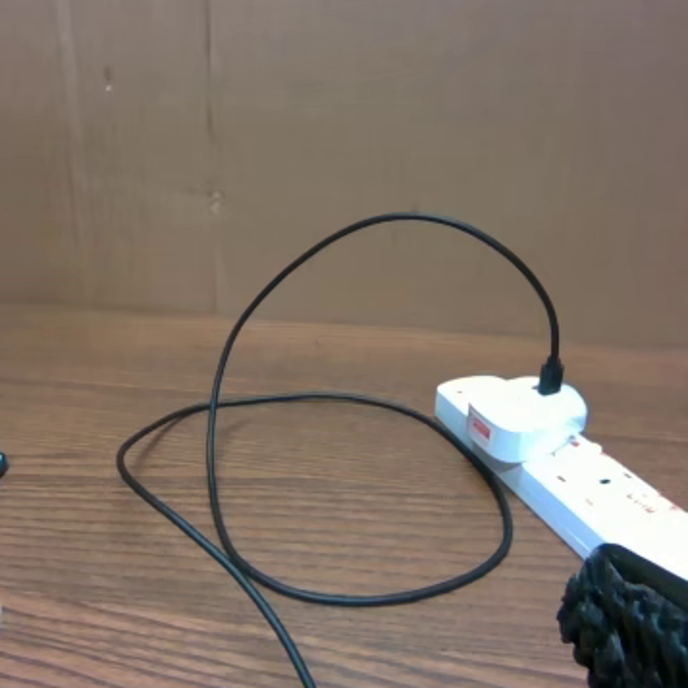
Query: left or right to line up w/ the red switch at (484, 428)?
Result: Right.
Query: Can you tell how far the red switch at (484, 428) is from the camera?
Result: 38.8 cm.
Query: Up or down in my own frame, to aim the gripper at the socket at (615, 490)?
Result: Down.
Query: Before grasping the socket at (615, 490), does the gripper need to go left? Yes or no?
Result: No.
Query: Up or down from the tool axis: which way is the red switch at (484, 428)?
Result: Down.
